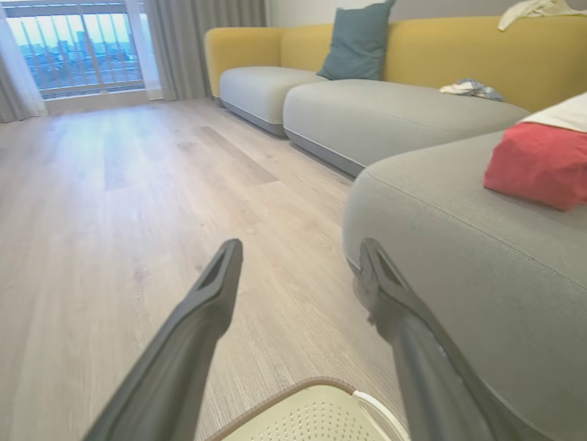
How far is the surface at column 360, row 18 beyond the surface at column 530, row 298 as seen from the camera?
Approximately 132.9 cm.
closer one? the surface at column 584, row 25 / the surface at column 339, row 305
It's the surface at column 339, row 305.
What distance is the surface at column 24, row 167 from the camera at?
167.3 cm or so.
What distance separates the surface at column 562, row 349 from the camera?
The camera is 32.8 cm from the surface at column 562, row 349.
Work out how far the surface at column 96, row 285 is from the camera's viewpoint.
Depth: 84.5 cm.
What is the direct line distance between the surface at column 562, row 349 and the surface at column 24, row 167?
Approximately 229.5 cm.
